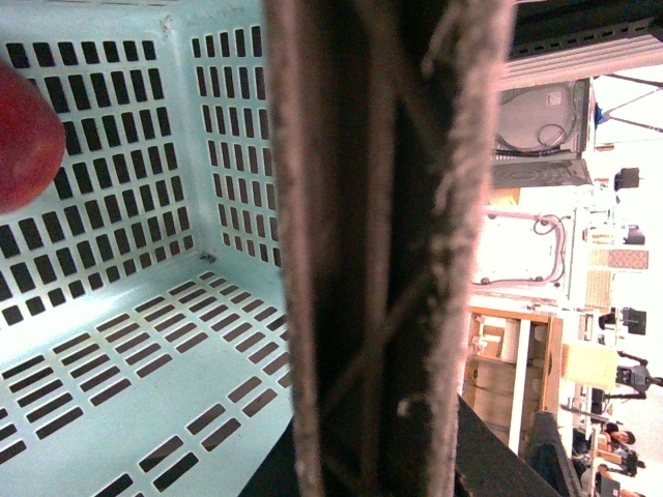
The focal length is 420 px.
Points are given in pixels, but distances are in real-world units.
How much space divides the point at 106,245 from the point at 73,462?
0.492 ft

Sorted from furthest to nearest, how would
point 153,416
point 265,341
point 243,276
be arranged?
point 243,276 > point 265,341 > point 153,416

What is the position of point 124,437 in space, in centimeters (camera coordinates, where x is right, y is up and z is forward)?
(-11.7, -10.4, 23.2)

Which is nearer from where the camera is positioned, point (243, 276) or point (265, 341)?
point (265, 341)

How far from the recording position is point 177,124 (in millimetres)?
316

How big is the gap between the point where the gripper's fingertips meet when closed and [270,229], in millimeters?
229

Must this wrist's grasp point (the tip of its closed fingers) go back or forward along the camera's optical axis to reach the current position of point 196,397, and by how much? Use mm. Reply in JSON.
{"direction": "forward", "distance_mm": 153}

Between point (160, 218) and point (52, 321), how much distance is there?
0.106 metres

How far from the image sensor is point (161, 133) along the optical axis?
31.0cm

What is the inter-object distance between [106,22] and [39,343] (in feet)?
0.722

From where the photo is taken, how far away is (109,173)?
29.3 cm

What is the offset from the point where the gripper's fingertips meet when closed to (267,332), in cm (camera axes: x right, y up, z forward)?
(-5.5, -3.6, 19.8)

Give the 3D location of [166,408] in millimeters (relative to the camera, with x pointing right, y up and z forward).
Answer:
(-99, -93, 248)

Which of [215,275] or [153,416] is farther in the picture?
[215,275]

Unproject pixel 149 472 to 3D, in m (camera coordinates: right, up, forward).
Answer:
(-0.096, -0.116, 0.217)

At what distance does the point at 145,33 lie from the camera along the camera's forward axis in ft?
0.917

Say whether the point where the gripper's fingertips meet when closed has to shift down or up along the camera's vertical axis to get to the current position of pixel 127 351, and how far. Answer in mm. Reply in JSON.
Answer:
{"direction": "down", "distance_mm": 46}

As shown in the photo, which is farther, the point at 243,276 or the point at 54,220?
the point at 243,276

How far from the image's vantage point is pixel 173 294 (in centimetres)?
33.2

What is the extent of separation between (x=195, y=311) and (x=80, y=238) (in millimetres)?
95

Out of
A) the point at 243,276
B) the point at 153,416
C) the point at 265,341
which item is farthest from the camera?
the point at 243,276

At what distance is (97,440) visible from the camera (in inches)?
9.05

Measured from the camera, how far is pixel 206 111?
0.307 m

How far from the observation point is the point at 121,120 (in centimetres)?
28.6

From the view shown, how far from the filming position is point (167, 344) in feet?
0.948

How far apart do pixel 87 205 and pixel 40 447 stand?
0.155 meters

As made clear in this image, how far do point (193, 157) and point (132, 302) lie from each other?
0.125 m
